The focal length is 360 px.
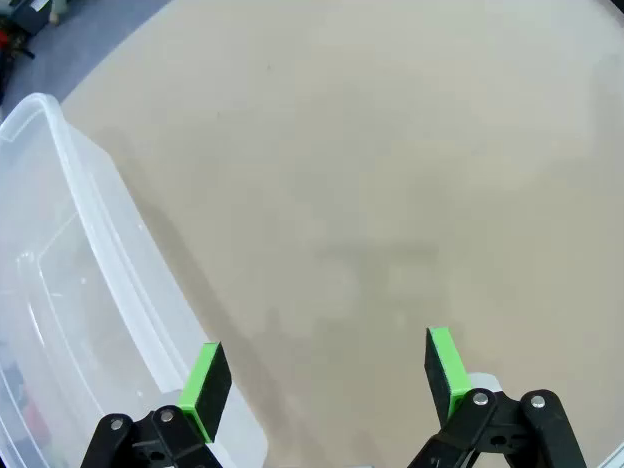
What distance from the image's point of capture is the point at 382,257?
0.801ft

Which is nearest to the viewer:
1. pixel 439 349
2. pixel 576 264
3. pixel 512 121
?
pixel 439 349

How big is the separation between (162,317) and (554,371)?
27.0 cm

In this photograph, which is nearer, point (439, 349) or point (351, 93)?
point (439, 349)

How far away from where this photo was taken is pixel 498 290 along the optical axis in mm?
227

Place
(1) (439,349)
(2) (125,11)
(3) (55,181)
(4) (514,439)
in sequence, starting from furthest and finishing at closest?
(2) (125,11)
(3) (55,181)
(1) (439,349)
(4) (514,439)

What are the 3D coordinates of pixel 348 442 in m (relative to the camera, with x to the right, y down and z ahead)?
(0.026, 0.149, 0.229)

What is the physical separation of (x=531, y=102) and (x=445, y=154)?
0.092 metres

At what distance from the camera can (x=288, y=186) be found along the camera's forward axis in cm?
26.2

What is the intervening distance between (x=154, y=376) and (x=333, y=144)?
0.636ft

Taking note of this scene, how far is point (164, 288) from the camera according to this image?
0.765 ft

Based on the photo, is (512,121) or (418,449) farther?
(512,121)

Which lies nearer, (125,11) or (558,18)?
(558,18)

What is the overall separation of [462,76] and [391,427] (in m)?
0.268

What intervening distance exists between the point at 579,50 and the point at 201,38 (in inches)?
13.87

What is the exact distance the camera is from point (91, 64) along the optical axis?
1.324m

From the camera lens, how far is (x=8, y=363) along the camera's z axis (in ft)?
0.932

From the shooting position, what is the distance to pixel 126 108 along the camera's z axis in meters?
0.300

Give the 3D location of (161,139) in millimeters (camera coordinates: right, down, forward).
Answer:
(-129, -82, 287)

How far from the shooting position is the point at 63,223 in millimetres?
294

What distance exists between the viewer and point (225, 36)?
0.291m

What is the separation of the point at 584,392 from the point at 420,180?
0.692 feet

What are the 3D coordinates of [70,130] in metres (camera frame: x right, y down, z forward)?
(-0.164, -0.071, 0.202)
